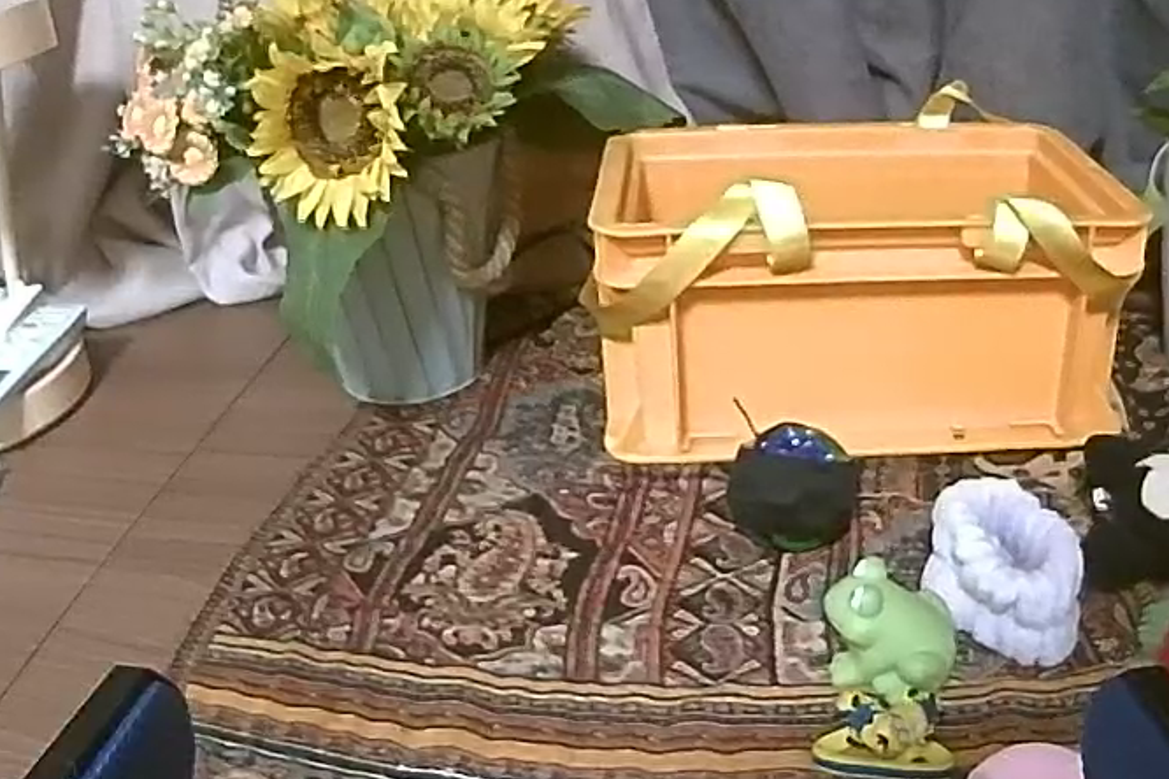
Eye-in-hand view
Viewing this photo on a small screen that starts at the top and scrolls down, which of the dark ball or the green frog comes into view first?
The dark ball.
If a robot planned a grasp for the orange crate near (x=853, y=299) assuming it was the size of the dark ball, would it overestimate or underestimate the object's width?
Underestimate.
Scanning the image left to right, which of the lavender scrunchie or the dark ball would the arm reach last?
The lavender scrunchie.
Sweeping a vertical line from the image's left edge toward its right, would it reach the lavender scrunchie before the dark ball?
No.
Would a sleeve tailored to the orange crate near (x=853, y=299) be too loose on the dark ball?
Yes.
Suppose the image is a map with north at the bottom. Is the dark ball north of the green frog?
No.
